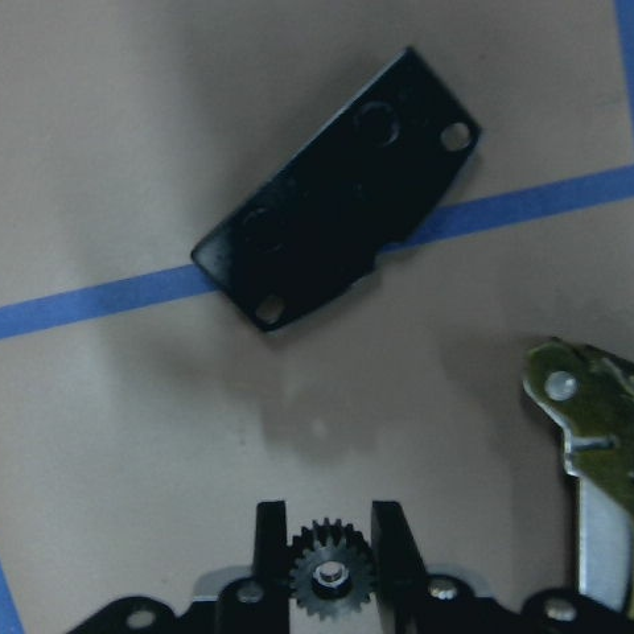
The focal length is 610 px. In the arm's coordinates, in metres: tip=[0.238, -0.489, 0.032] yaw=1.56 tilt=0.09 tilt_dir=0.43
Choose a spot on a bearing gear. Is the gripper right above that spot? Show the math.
Bearing gear: at (330, 576)
Spot straight below the gripper: (328, 538)
Gap right in the picture ≈ 0.000 m
Gap up in the picture ≈ -0.005 m
Picture right, in the arm's axes = (cos(yaw), sin(yaw)) = (cos(1.56), sin(1.56)) = (0.011, 1.000)
Picture up, in the arm's axes = (-sin(yaw), cos(yaw)) = (-1.000, 0.011)
Move = gap right × picture right + gap up × picture up = 0.000 × (0.011, 1.000) + (-0.005) × (-1.000, 0.011) = (0.005, 0.000) m
Goal = tip + move = (0.238, -0.489) + (0.005, 0.000) = (0.243, -0.489) m
Length of the move = √(0.005² + 0.000²) = 0.005 m
Lined up (within 0.02 m)? 0.005 < 0.02, so yes
